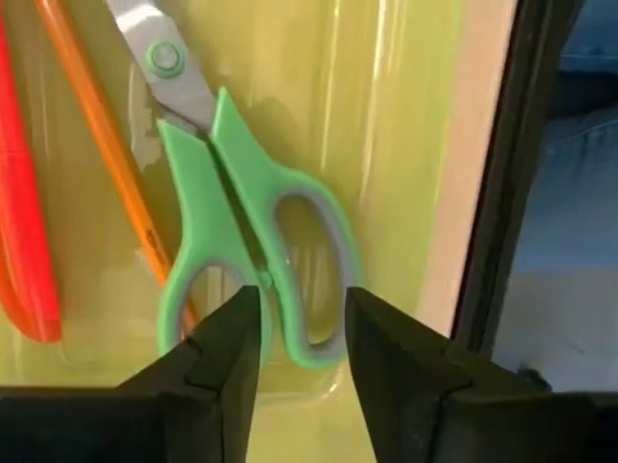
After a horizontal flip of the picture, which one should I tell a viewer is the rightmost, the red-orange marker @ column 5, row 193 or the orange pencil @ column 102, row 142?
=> the red-orange marker
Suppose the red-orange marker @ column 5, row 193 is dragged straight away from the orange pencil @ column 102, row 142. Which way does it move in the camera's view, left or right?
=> left
